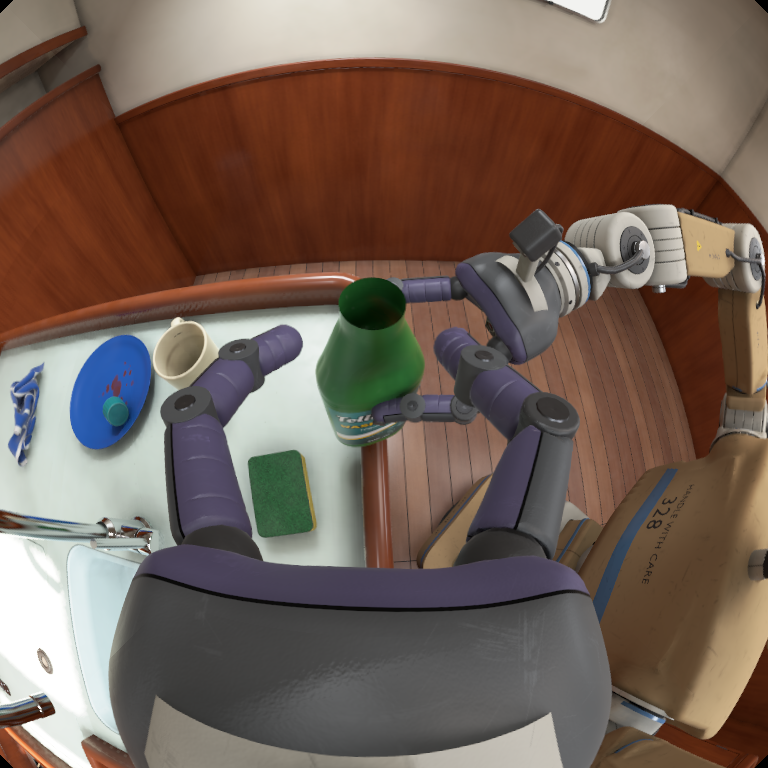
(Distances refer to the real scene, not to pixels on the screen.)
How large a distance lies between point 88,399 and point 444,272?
1669mm

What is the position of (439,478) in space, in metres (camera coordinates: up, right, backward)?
(-0.381, 0.224, -1.247)

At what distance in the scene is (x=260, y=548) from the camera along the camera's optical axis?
331 mm

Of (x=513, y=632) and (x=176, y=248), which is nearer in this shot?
(x=513, y=632)

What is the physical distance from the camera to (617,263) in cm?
19.1

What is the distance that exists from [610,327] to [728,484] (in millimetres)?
1706

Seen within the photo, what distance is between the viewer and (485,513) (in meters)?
0.064

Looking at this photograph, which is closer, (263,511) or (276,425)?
(263,511)

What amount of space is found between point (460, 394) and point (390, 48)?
1.265m

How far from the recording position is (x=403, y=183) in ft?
4.048

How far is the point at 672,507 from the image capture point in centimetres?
32.4

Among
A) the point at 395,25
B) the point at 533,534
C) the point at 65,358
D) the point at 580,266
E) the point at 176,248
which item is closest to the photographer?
the point at 533,534

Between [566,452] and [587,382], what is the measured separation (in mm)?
1704

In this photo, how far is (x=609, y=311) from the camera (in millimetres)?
1655

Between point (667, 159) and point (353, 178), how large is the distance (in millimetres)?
1593

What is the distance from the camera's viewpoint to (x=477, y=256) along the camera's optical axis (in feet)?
0.745

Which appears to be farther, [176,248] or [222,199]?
[176,248]

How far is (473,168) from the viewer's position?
1149mm

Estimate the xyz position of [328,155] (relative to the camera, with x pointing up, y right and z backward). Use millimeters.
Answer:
(938, -228, -1078)

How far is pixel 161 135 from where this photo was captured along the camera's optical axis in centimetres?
80.9

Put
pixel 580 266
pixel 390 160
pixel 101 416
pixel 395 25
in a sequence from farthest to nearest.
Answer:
1. pixel 390 160
2. pixel 395 25
3. pixel 101 416
4. pixel 580 266

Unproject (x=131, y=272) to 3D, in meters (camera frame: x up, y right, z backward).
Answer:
(0.483, -1.094, -1.035)
